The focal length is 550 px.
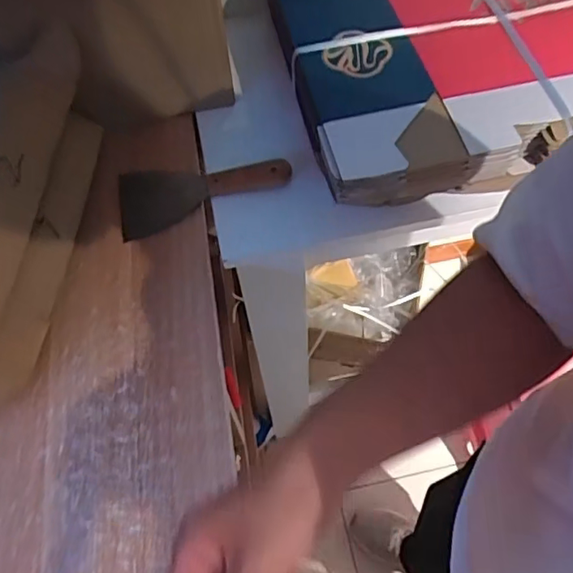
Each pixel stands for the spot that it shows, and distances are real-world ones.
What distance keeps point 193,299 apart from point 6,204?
0.188m

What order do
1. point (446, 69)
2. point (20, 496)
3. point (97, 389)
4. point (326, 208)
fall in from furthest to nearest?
point (446, 69)
point (326, 208)
point (97, 389)
point (20, 496)

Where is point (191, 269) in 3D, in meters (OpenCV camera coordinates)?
(-0.098, -0.017, 0.575)

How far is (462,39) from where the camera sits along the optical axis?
61.4 centimetres

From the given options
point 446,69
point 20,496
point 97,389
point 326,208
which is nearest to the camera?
point 20,496

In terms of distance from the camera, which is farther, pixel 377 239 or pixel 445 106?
pixel 377 239

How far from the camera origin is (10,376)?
46.9 centimetres

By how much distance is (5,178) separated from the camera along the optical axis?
48.7 centimetres

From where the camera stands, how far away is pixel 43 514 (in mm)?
458

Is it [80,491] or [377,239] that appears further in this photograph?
[377,239]

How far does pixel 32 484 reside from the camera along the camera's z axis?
469 millimetres

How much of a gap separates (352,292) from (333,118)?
628 mm

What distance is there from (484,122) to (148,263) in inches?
15.11

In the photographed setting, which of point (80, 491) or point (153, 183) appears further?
point (153, 183)

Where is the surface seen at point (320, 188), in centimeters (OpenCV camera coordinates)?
(3.6, -10.3, 58.5)

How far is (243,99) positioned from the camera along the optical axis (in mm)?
676

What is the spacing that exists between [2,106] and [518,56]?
23.46 inches

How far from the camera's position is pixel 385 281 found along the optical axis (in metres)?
1.127

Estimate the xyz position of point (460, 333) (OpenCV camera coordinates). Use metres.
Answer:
(0.107, 0.029, 0.340)

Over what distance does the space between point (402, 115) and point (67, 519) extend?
0.471m

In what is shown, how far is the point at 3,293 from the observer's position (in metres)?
0.475

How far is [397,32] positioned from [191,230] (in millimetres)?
305

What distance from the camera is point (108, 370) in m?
0.521
